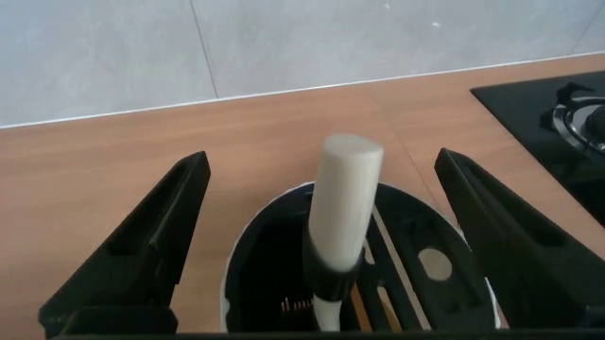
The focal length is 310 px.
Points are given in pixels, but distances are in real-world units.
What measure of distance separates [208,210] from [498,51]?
0.75 metres

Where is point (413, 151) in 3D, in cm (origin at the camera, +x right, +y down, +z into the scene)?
(19.7, -3.9, 53.5)

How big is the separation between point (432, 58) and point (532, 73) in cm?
27.2

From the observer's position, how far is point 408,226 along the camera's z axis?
0.621ft

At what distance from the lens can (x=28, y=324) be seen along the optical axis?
1.075 ft

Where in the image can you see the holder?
(239,254)

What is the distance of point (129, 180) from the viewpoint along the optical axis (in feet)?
1.56

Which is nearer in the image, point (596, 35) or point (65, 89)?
point (65, 89)

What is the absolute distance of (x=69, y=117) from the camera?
59.5cm

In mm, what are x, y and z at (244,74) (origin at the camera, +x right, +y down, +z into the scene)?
(-116, -204, 627)

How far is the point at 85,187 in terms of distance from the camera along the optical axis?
46.5 centimetres

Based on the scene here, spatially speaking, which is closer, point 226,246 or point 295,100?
point 226,246

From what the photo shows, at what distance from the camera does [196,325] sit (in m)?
0.33

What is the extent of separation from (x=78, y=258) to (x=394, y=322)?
404mm

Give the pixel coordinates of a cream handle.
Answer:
(345, 204)

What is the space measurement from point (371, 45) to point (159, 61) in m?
0.42

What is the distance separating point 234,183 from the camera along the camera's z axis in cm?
47.3

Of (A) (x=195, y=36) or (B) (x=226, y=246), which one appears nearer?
(B) (x=226, y=246)

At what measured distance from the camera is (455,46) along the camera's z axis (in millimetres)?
686
